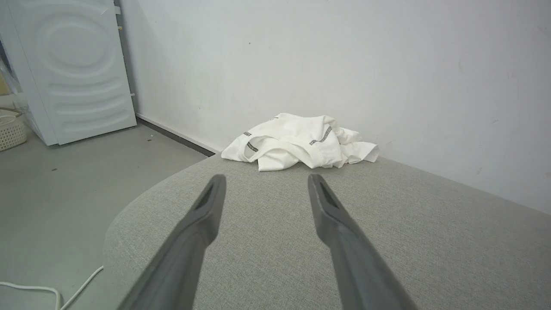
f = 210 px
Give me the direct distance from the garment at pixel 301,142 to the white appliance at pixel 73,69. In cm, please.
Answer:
132.5 centimeters
